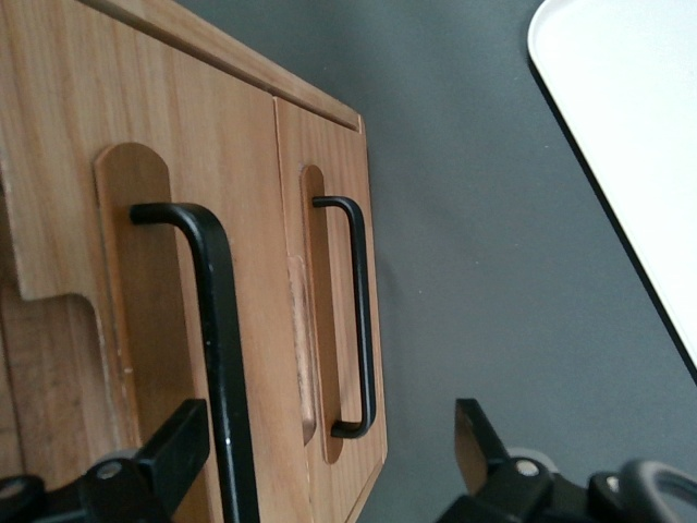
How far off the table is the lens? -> 39cm
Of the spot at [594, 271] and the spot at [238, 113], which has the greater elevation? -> the spot at [238, 113]
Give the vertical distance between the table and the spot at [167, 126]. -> 25cm
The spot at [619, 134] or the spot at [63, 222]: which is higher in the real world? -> the spot at [63, 222]
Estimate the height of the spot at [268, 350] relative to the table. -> 20cm
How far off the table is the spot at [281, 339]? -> 19cm
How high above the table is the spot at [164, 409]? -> 28cm
